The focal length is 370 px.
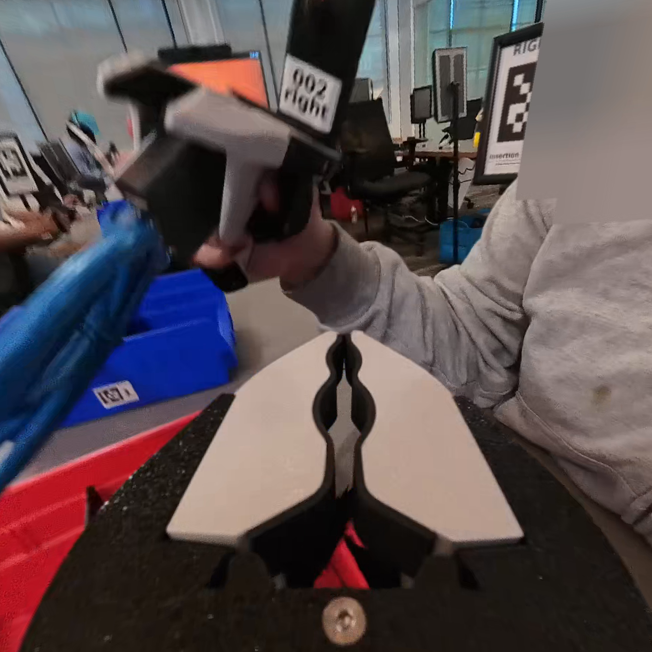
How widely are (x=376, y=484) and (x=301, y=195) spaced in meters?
0.166

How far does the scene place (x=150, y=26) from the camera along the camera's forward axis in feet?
17.658

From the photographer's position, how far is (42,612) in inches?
2.02

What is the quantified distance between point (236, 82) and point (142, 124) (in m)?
5.745

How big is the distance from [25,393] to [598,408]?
318 mm

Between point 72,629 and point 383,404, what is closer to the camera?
point 72,629

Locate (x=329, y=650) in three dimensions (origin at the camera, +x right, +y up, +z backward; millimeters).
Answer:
(0, -41, -43)

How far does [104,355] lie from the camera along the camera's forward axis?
0.527 ft

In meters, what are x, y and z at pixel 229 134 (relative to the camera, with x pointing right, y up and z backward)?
(-0.035, 0.070, -0.149)

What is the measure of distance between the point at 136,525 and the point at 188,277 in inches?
23.48

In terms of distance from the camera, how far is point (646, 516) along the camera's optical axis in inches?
8.79

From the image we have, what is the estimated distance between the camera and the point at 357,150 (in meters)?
3.014

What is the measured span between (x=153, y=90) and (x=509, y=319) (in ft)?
1.027

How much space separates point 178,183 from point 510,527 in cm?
16.5

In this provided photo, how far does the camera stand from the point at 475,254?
1.159 ft

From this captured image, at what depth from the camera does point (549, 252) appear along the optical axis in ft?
0.939

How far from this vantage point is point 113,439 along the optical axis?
43.1 centimetres

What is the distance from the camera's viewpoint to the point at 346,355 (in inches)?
4.74

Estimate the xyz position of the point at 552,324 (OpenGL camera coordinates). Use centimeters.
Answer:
(17.6, 0.0, -28.3)

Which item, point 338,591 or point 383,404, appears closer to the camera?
point 338,591
